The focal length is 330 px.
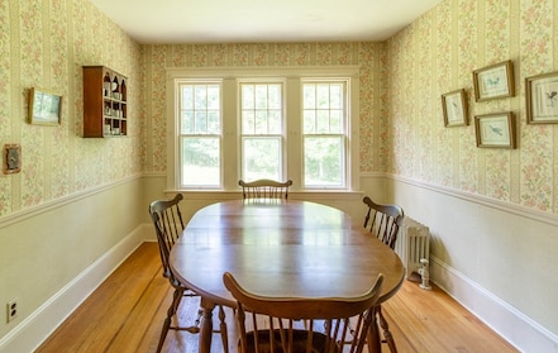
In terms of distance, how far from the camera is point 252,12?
292cm

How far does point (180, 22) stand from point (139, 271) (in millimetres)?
2529

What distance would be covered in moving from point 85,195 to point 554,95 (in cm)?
324

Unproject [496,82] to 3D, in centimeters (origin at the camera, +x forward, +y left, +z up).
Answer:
(239, -145, 64)

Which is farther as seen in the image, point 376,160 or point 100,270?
point 376,160

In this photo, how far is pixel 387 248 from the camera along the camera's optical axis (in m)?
1.80

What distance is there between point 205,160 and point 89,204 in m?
1.65

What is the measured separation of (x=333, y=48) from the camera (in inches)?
160

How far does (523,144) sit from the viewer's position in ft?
7.37

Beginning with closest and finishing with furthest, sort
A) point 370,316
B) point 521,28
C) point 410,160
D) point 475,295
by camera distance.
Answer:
point 370,316 → point 521,28 → point 475,295 → point 410,160

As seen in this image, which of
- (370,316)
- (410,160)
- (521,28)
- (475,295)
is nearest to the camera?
(370,316)

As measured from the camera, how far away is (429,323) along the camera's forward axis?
8.45 feet

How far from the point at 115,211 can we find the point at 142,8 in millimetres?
2014

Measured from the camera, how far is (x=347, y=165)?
4.24 meters

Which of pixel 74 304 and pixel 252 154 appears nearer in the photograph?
pixel 74 304

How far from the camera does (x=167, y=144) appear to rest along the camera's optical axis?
13.0ft

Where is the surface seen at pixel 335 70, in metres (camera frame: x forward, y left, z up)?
(4.06, -0.67, 1.31)

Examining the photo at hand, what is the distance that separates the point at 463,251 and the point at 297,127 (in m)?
2.12

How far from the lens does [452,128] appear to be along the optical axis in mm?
2934

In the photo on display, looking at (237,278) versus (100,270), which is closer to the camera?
(237,278)

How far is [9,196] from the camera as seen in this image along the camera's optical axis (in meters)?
1.69

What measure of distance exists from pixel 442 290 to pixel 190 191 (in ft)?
9.15

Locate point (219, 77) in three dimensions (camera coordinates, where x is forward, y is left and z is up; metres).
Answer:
(3.94, 0.76, 1.24)
